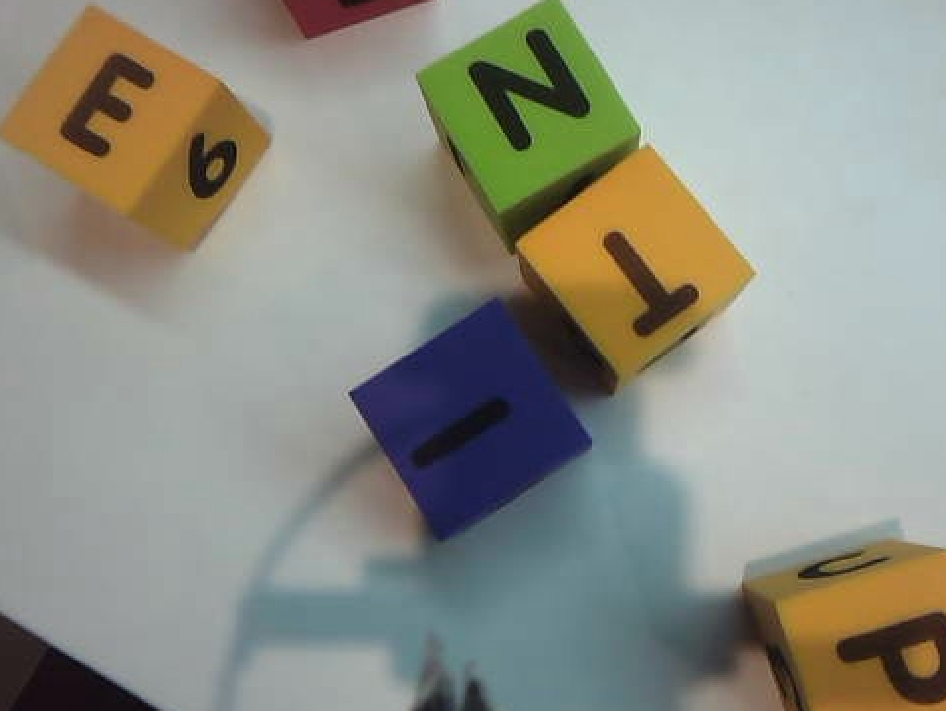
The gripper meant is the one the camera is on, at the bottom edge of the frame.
left/right shift for the P-topped block seen at <879, 666> - 0.097 m right.
remaining stroke from the fingertips to the P-topped block seen at <879, 666> - 0.101 m.
